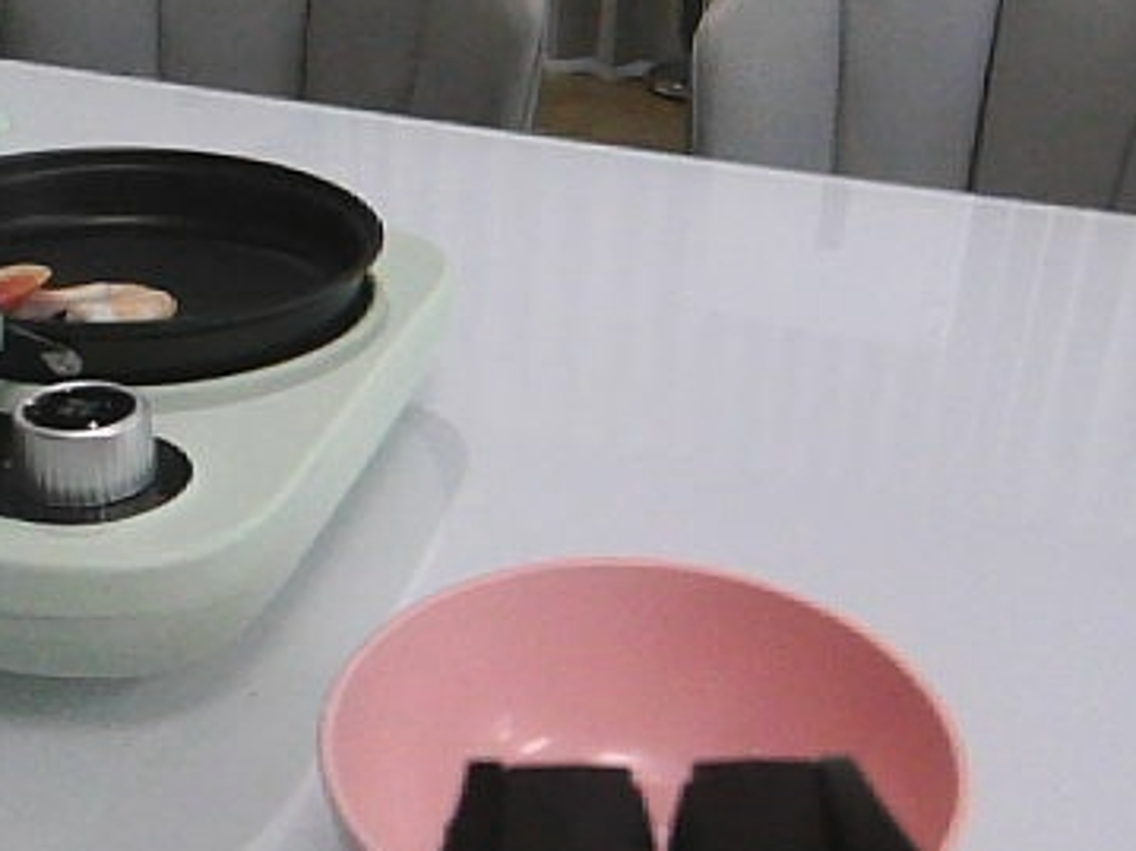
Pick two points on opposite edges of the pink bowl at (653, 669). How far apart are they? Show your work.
True size ≈ 13.5 cm
Opposite edges: (324, 759), (924, 689)
Size in the image = √((924 − 324)² + (759 − 689)²) = 604 px
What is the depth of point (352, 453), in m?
0.46
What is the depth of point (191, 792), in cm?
38.3
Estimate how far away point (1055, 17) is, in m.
1.27
